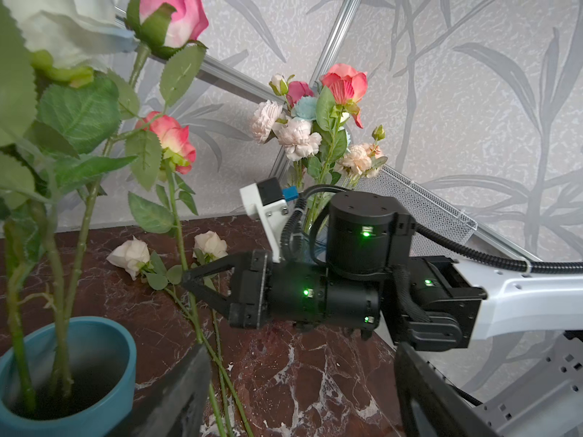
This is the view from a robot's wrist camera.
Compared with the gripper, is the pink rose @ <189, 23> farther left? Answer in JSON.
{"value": true}
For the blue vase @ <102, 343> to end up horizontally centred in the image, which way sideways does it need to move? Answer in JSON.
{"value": "right"}
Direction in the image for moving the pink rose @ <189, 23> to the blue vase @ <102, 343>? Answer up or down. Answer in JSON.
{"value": "down"}
